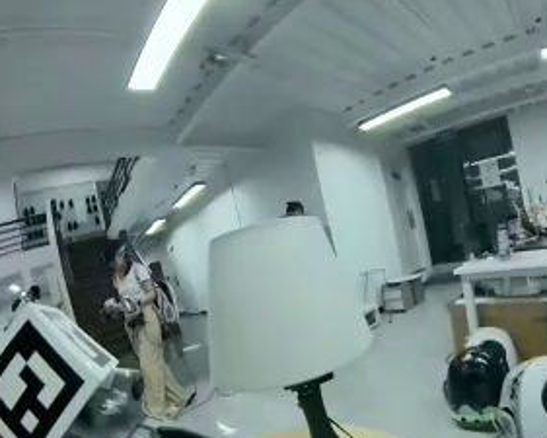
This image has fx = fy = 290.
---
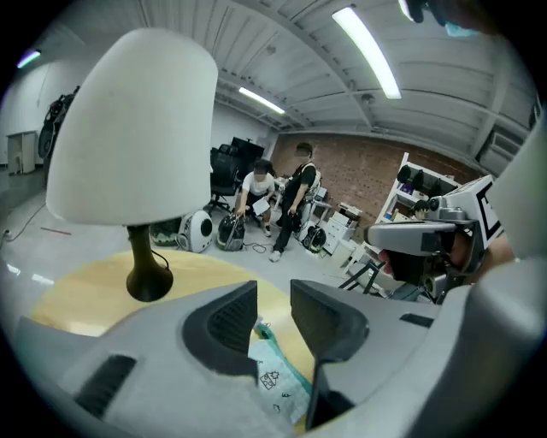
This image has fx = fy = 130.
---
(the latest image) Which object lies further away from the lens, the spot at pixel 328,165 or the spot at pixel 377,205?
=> The spot at pixel 328,165 is further.
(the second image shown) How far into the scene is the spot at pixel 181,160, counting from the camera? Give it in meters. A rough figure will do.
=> Approximately 0.1 m.
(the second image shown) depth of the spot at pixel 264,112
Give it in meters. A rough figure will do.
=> Estimated at 3.5 m.
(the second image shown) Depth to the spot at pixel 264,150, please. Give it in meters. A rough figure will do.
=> Roughly 4.8 m from the viewpoint.
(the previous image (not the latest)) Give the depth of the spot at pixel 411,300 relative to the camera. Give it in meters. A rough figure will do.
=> The spot at pixel 411,300 sits about 3.6 m away.
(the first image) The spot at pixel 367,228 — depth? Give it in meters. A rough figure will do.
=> Depth: 4.0 m.
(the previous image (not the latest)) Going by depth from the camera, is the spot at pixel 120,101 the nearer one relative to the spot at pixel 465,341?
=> No.
